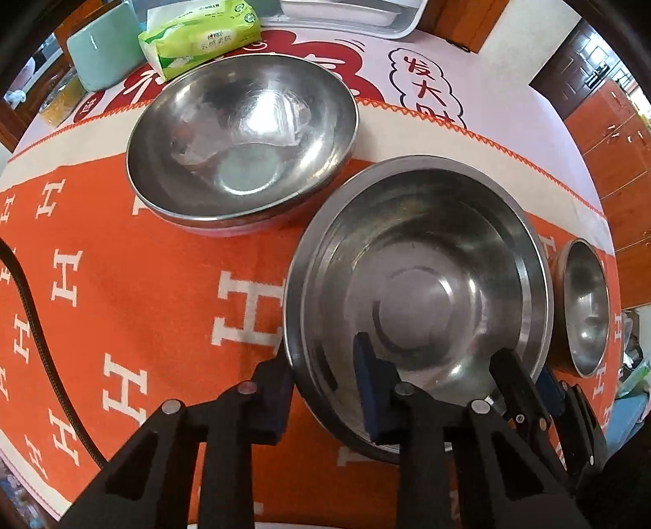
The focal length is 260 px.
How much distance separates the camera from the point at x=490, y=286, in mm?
142 mm.
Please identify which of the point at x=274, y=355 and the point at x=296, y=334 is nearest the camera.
The point at x=296, y=334.
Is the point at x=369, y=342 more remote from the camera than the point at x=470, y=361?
No.
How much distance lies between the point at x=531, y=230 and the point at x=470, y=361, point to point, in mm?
91 mm.
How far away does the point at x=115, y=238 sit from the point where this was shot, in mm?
138 mm.
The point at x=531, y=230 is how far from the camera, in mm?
117 mm.
